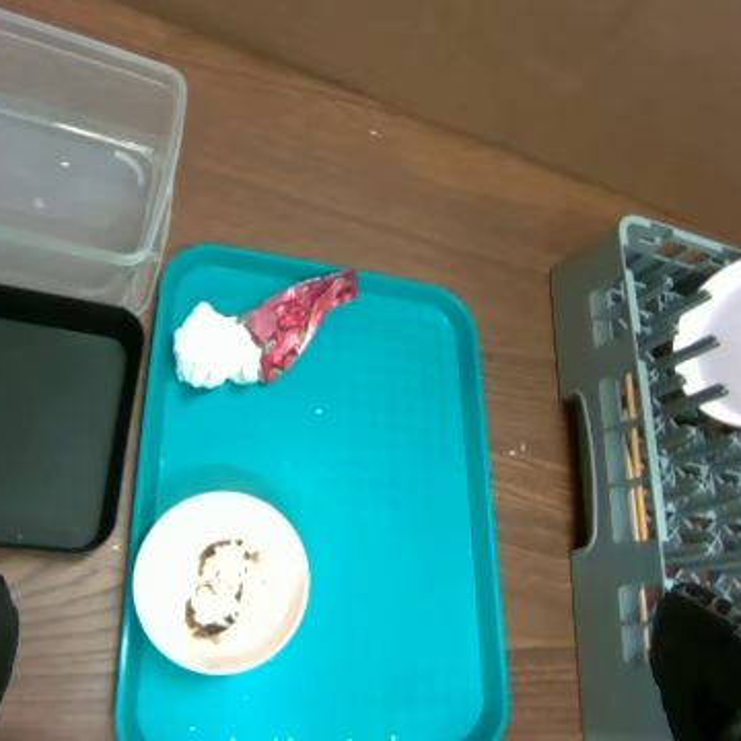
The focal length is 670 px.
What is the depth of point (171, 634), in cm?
45.3
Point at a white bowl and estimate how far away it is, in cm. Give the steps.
Pixel: (223, 515)
Edge pixels: (181, 663), (262, 501)
Size in pixels = sqrt((262 - 181)^2 + (663 - 501)^2) = 181 px
Actual size ≈ 12.0 cm
Depth = focal length * actual size / size in pixels = 670 * 12.0 / 181 = 44.4 cm
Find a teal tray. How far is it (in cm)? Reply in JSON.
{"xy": [350, 441], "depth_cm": 58.0}
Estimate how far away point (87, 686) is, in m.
0.448
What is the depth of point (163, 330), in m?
0.553
